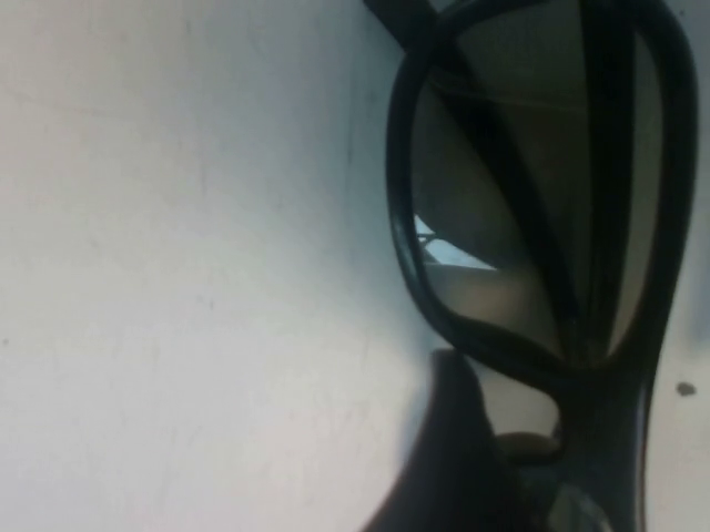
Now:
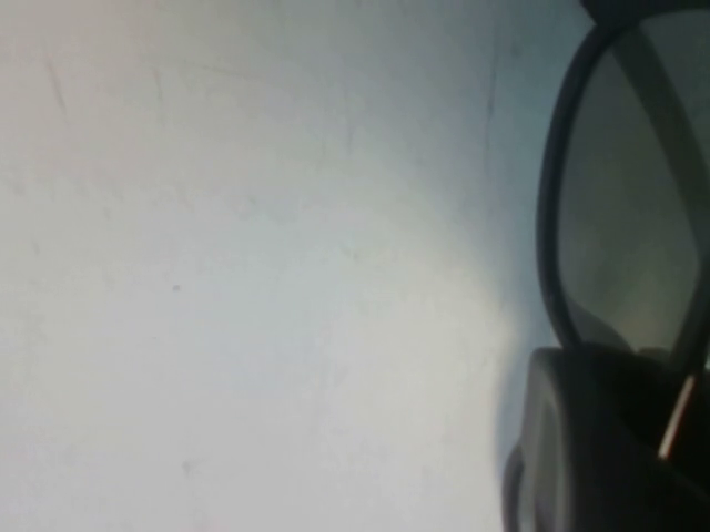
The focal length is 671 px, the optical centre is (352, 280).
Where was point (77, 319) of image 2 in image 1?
out of view
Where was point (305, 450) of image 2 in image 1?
[171, 506]
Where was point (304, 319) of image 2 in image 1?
[166, 365]
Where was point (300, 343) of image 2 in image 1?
[162, 390]
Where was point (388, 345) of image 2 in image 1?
[258, 389]
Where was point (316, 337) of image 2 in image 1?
[180, 383]
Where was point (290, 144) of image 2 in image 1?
[144, 179]
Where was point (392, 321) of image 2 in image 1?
[261, 365]
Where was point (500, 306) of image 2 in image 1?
[371, 346]
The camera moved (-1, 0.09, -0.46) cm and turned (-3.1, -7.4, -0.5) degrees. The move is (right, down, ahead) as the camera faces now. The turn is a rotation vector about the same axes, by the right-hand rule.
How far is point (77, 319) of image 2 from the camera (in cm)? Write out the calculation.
Match in image 1: out of view, so can't triangulate
Estimated depth ~ 15.7 cm
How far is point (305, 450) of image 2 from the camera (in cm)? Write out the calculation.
Match in image 1: (171, 506)
Lens distortion: small
Without the rotation = (171, 506) rotated by (3.1, 7.4, 0.5) degrees = (262, 460)
Parallax in x = 262 - 305 = -43 px
Pixels from centre = 262 - 352 = -90 px
Depth = (focal length * move right - pixels from centre * move ahead) / parallax = (671 * (-1) - (-90) * (-0.46)) / (-43) = (-671 - 41.4) / (-43) = -712.4 / (-43) = 16.6 cm
